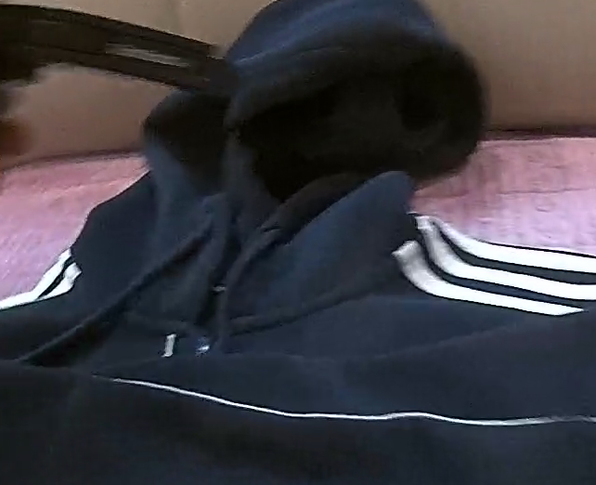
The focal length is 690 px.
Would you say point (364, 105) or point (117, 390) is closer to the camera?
point (117, 390)

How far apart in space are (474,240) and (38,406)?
9.20 inches

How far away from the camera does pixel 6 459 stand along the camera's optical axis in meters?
0.265

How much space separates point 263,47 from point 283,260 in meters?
0.139

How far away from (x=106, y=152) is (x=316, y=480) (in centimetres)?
40.2

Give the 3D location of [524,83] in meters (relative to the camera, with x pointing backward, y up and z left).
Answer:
(-0.451, 0.115, -0.153)

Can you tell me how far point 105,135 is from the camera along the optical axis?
550 mm

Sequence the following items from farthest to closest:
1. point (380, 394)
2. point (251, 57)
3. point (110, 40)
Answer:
point (251, 57)
point (380, 394)
point (110, 40)

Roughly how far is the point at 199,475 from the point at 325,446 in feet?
0.164

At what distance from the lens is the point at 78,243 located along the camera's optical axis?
0.401 meters

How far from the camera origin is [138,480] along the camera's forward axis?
0.250m

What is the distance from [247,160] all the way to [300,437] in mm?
196

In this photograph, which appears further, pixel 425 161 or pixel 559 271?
pixel 425 161

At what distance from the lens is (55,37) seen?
8.64 inches

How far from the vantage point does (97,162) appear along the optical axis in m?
0.564

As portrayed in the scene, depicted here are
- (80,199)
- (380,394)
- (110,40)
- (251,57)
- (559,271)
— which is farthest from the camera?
(80,199)

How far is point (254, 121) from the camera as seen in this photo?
39.4 cm

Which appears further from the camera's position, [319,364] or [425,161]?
[425,161]

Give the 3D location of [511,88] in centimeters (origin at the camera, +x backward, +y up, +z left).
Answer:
(-45.4, 11.1, -14.5)

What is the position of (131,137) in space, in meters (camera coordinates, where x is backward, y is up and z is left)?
(-0.548, 0.089, 0.135)

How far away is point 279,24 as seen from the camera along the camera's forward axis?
16.37 inches

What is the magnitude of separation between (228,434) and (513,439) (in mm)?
110

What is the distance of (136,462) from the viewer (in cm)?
25.7
